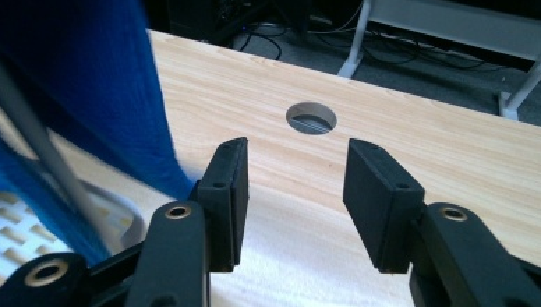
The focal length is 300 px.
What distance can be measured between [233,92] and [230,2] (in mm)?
1467

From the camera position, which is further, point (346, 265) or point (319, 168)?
point (319, 168)

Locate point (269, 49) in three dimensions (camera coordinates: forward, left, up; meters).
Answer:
(1.648, 0.003, 0.566)

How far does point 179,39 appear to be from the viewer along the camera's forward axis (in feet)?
1.302

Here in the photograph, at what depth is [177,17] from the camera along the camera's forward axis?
149.8 cm

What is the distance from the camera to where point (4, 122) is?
27.6cm

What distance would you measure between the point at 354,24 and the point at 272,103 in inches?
65.21

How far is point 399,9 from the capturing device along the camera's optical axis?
130.7cm

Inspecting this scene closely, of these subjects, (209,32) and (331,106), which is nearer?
(331,106)

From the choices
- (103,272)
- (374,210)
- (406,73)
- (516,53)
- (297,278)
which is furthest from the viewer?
(406,73)

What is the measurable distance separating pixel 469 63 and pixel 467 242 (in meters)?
1.954

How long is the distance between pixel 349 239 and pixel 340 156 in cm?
7.8

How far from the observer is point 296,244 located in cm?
20.7

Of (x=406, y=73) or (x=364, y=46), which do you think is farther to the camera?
(x=364, y=46)

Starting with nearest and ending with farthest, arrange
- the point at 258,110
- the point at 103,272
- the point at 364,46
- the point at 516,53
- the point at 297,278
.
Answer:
the point at 103,272 → the point at 297,278 → the point at 258,110 → the point at 516,53 → the point at 364,46

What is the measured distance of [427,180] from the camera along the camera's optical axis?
0.249m

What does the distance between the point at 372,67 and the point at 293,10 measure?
1.635ft

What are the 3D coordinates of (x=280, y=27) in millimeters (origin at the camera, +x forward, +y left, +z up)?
(1834, -64, 766)

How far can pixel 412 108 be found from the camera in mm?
315

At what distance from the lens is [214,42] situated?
1.533 meters

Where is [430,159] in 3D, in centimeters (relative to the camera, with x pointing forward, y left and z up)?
(26.5, -14.1, -0.6)

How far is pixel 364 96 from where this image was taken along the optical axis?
1.071 ft

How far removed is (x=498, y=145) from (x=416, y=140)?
0.256ft
